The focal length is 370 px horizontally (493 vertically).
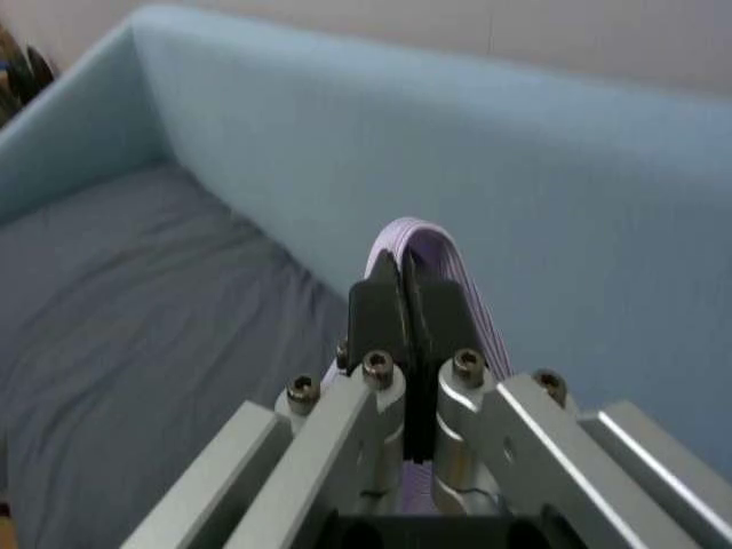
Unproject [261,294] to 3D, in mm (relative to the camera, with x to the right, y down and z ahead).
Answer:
(-222, 28, 815)

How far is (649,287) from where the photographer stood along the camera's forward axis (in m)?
0.41

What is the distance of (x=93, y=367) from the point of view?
0.66 metres

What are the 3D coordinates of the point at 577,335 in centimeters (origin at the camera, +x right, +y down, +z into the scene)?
(28.3, 5.8, 48.7)

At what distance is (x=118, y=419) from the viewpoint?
59.1 centimetres

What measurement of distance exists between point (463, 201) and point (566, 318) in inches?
7.13

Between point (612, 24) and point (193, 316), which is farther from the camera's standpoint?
point (193, 316)

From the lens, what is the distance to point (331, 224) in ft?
2.59

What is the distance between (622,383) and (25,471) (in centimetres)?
83.0

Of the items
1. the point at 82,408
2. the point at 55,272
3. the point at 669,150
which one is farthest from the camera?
the point at 55,272

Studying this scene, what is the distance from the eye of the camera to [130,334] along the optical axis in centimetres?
71.0

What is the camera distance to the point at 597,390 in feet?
1.61

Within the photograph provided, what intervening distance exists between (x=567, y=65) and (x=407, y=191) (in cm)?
25.8

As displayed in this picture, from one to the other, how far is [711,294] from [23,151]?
1460mm

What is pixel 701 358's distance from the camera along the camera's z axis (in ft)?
1.30

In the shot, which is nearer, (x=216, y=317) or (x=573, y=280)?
(x=573, y=280)

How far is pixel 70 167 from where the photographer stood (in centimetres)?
110.1
